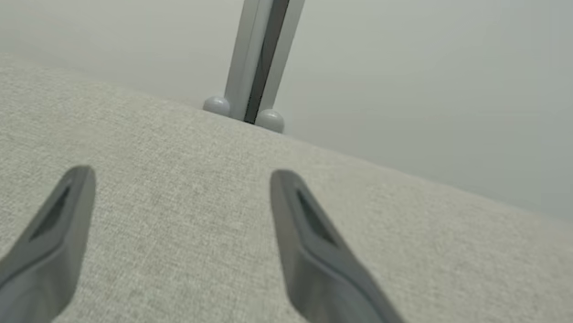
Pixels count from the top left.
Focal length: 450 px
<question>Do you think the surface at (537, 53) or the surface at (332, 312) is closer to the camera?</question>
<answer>surface at (332, 312)</answer>
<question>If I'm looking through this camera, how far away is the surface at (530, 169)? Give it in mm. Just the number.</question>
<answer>625</answer>
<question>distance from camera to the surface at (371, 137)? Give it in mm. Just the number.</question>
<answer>637</answer>
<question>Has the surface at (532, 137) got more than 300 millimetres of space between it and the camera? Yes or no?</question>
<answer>Yes</answer>
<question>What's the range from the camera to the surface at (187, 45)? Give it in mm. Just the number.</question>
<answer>599</answer>
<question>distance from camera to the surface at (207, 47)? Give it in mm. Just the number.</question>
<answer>597</answer>
